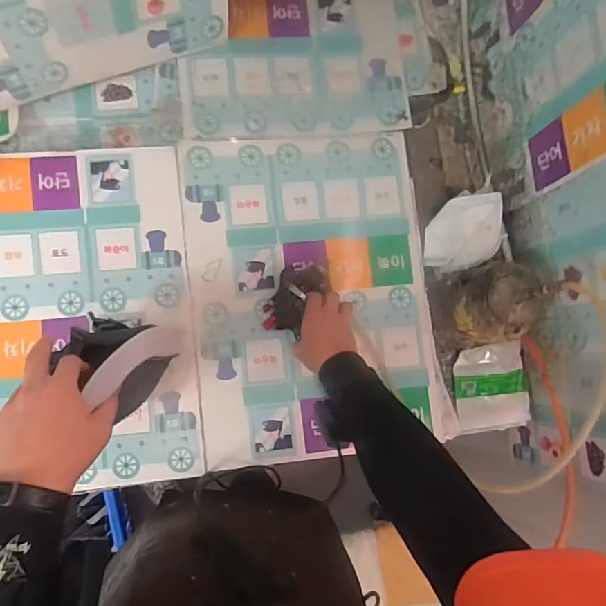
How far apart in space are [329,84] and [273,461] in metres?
0.643

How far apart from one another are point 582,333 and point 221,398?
55.0cm

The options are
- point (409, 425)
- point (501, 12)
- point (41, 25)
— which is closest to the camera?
point (409, 425)

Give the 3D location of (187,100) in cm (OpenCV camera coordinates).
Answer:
(-20.0, -33.4, 80.8)

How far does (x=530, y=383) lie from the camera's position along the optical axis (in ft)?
2.810

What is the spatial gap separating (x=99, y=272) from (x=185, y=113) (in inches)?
12.01

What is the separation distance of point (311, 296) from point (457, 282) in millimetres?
261

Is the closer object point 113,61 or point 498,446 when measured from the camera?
point 113,61

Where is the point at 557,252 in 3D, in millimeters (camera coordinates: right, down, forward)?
(384, -70, 776)

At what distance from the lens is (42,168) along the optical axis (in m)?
0.737

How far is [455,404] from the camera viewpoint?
81.3 centimetres

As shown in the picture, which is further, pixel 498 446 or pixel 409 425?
pixel 498 446

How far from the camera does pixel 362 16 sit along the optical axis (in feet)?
2.934

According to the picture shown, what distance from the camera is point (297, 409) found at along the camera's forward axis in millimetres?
748

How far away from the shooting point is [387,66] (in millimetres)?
879

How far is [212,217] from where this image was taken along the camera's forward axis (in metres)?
0.778

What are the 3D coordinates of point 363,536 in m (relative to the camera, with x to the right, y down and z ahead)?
(0.137, 0.553, 1.077)

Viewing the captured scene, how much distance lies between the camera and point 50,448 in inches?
14.68

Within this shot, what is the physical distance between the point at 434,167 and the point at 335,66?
9.65 inches

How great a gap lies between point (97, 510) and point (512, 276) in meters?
1.150

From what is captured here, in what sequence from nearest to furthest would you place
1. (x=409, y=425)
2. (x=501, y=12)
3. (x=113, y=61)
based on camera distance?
(x=409, y=425) → (x=113, y=61) → (x=501, y=12)

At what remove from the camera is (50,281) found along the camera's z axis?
2.329 ft

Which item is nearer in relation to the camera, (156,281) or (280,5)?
(156,281)
